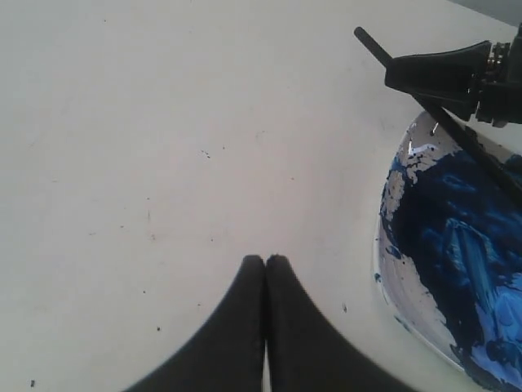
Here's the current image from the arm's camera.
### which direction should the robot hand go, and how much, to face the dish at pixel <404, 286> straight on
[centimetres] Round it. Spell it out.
Nine centimetres to the right / nine centimetres down.

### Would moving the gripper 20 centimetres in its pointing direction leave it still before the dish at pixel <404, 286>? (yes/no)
No.

